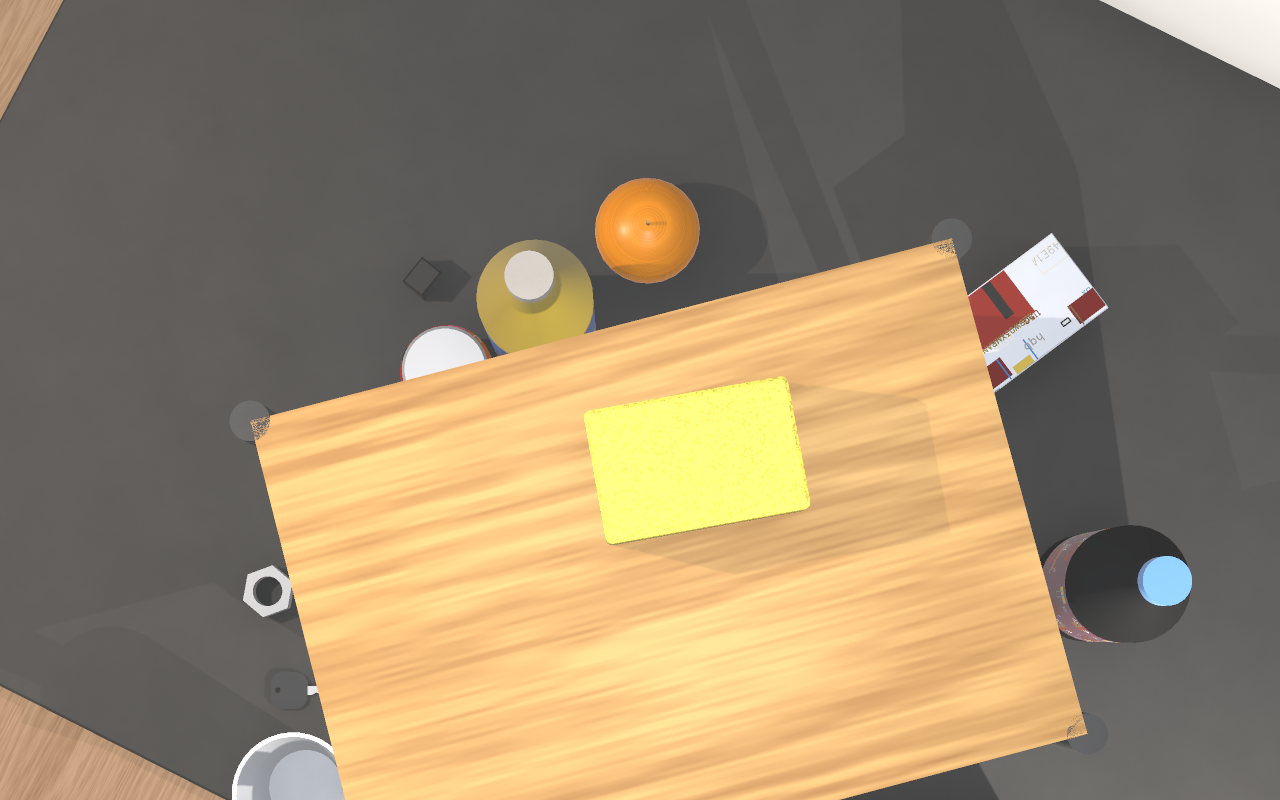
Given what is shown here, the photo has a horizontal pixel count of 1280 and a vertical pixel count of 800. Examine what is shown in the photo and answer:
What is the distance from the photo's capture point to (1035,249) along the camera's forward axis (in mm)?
1918

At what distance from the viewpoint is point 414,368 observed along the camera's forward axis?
1884 mm

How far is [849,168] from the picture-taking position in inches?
78.75

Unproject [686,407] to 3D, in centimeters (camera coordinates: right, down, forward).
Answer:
(2.4, 0.4, 143.1)

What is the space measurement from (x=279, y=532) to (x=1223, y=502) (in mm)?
804

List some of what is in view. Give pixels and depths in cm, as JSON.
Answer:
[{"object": "bottle", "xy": [534, 296], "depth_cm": 168.8}, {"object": "block", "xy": [423, 278], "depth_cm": 196.5}]

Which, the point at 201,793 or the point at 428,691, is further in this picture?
the point at 201,793

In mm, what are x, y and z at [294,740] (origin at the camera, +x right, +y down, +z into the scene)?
(-237, 234, 1902)

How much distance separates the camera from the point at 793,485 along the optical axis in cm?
142.8

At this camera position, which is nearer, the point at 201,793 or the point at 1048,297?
the point at 1048,297

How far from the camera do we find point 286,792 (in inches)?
77.03

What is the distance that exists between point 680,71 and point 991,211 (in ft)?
0.81

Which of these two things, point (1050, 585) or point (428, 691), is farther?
point (1050, 585)

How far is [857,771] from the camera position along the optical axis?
1.45 meters

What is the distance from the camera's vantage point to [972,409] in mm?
1463

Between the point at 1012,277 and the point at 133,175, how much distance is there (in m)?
0.63

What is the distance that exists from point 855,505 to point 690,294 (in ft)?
1.82

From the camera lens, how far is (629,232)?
1.93m
